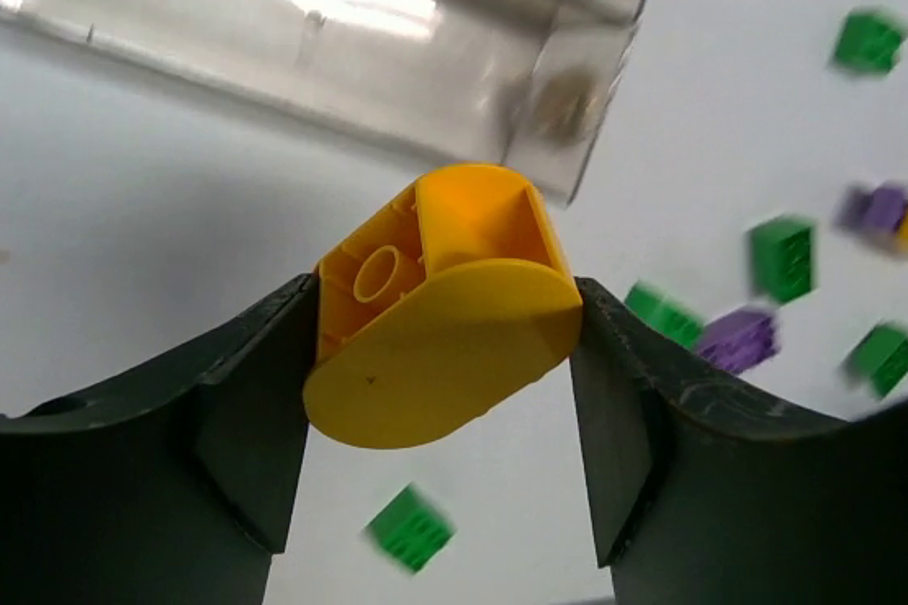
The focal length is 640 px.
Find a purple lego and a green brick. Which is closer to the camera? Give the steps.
Purple lego: at (737, 342), depth ≈ 40.1 cm
Green brick: at (885, 355), depth ≈ 46.3 cm
Comparison: 40.1 < 46.3
Closer: purple lego
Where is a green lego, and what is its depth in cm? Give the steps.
Pixel: (409, 530)
Opposite edges: (386, 506), (434, 555)
Span in the image = √((434 − 386)² + (555 − 506)²) = 69 px
Actual span ≈ 3.7 cm
Distance = focal length × actual span ÷ span in the image = 640 × 3.7 ÷ 69 = 34.3 cm
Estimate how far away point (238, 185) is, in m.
0.281
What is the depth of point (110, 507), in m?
0.060
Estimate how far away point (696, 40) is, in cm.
35.9
